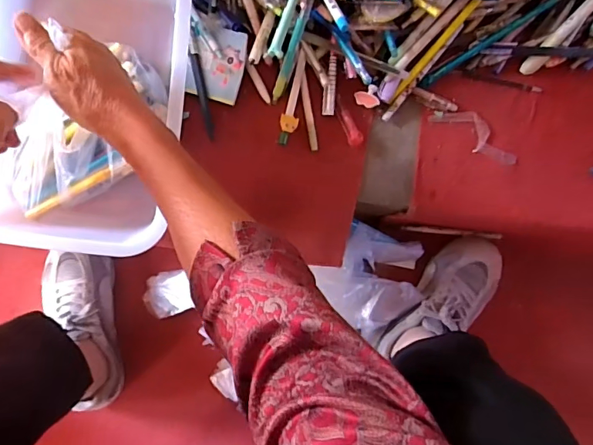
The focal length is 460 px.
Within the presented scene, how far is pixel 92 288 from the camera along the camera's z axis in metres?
0.625

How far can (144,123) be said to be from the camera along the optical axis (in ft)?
1.116

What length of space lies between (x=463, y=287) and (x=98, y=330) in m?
0.482

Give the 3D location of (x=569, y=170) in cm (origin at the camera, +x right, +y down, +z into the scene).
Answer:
(29.8, -5.7, 49.9)

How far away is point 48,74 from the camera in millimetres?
334

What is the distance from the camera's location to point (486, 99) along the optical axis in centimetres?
50.1

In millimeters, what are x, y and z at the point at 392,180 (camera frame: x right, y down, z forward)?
(106, -46, 501)

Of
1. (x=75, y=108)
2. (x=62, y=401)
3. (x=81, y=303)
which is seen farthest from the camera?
(x=81, y=303)

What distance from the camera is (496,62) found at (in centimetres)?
48.6

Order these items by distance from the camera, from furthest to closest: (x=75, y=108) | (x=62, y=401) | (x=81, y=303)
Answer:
(x=81, y=303)
(x=62, y=401)
(x=75, y=108)

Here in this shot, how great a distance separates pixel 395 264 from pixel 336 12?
377 mm

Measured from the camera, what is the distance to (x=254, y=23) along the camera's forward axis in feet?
1.538

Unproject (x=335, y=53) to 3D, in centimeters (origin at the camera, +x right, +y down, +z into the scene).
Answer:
(4.1, -17.7, 48.1)

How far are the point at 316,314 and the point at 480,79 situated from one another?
358 millimetres

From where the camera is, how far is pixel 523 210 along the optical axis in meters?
0.517

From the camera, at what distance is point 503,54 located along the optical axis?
0.474m

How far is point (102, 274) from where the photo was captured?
2.105 feet

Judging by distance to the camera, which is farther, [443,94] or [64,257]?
[64,257]

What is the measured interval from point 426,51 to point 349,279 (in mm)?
297

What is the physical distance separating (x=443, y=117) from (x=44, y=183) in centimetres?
41.1

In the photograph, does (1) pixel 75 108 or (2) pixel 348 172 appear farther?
(2) pixel 348 172

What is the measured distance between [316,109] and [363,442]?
1.160 feet
